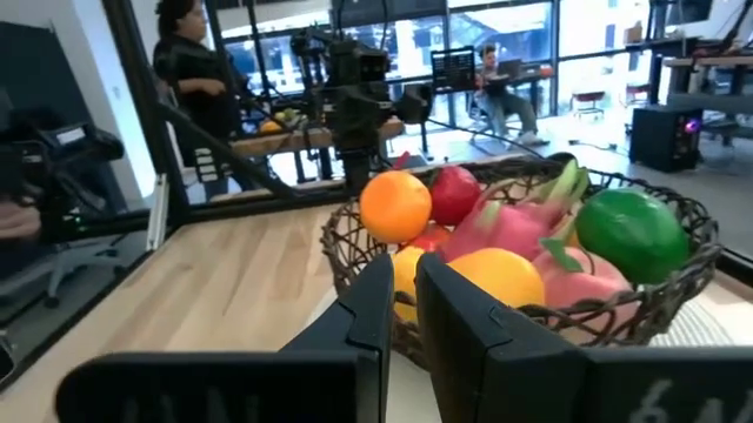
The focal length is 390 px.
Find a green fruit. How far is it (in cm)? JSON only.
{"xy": [628, 228], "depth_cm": 28.2}
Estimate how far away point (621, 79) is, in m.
4.25
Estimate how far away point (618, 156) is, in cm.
371.1
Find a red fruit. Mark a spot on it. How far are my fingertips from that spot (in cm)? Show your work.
Where the fingertips would meet: at (413, 279), depth ≈ 10.9 cm
Red fruit: at (455, 188), depth ≈ 41.6 cm
Ahead = object depth − fingertip depth = 41.6 − 10.9 = 30.7 cm
Right of the fingertips ≈ 7.6 cm
Down from the fingertips ≈ -4.5 cm
Total distance = √(ahead² + right² + down²) = √(30.7² + 7.6² + (-4.5)²) = 31.9 cm
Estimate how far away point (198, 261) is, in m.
0.58
